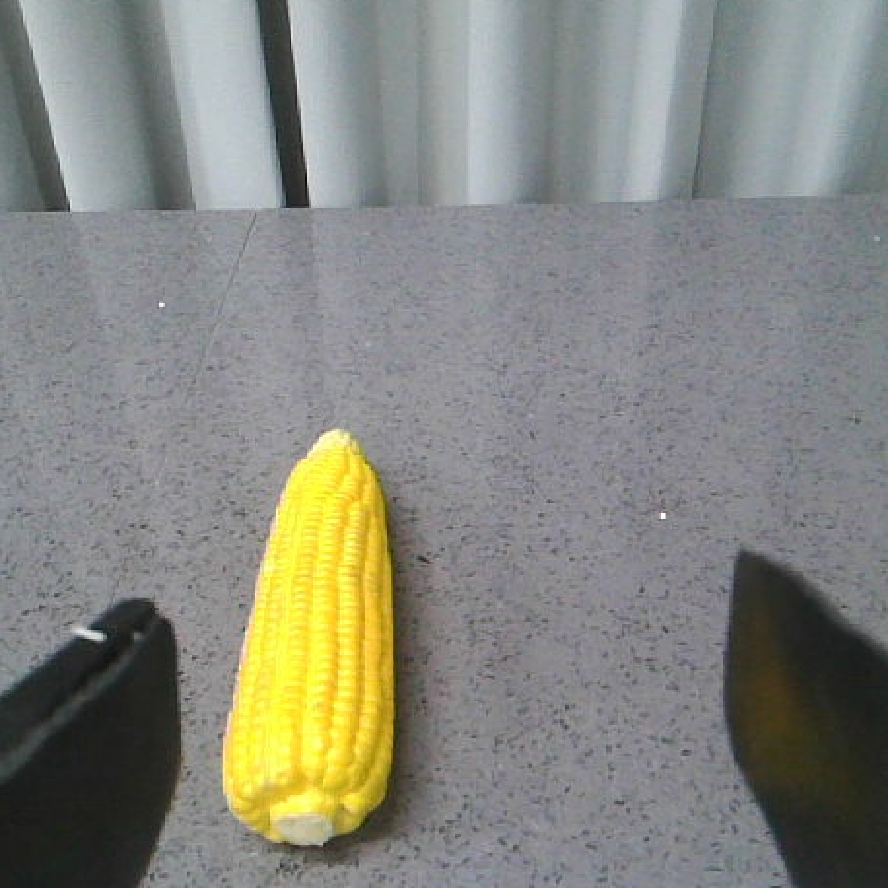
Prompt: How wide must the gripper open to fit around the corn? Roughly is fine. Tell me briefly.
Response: Somewhere near 5 centimetres.

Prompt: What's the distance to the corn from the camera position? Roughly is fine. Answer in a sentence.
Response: That's 30 centimetres.

